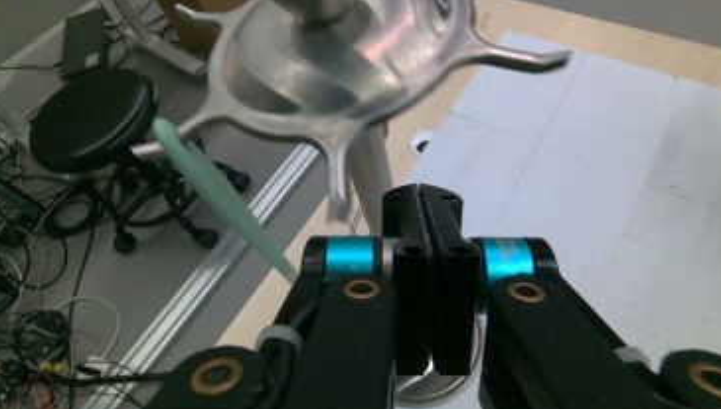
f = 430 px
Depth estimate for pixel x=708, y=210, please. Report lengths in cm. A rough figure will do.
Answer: 48
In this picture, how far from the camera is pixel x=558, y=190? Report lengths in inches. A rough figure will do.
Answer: 20
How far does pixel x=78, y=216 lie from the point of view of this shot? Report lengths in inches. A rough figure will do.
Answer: 57
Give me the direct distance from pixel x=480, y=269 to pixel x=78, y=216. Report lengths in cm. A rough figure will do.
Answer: 165
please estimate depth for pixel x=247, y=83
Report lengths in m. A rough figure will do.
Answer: 0.13
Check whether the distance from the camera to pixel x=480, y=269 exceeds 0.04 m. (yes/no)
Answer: yes
